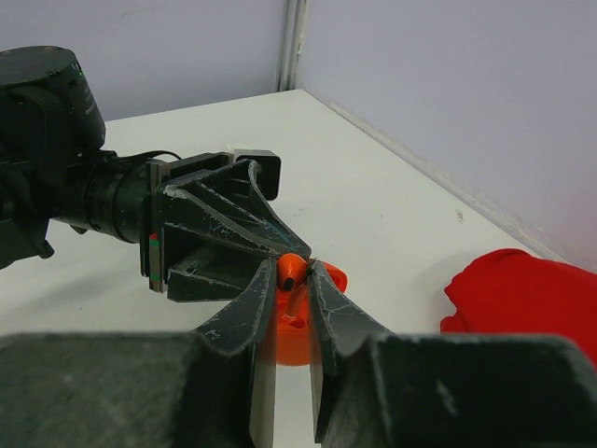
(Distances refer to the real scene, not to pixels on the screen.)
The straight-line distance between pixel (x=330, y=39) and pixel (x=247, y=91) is 207 mm.
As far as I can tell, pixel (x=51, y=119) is 202 mm from the camera.
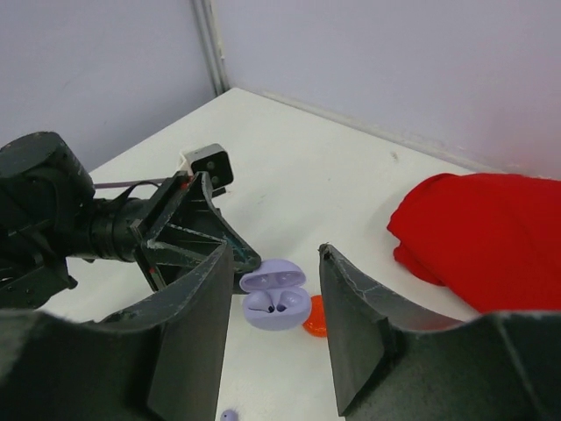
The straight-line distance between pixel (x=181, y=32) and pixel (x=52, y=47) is 254 mm.
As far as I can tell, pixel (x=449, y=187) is 446 mm from the camera.
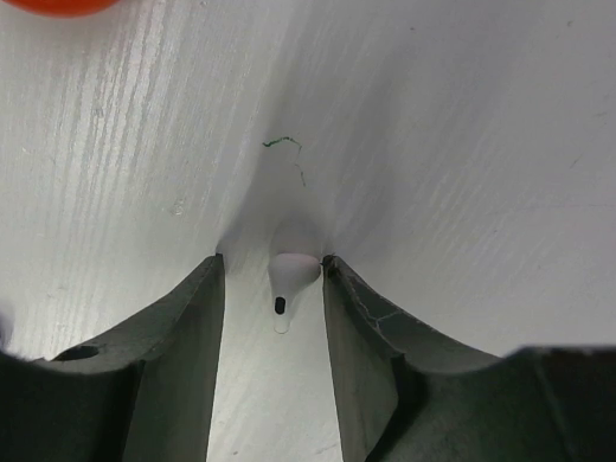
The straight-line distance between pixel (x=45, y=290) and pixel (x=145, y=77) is 84 mm.
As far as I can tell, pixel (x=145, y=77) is 122 mm from the camera.
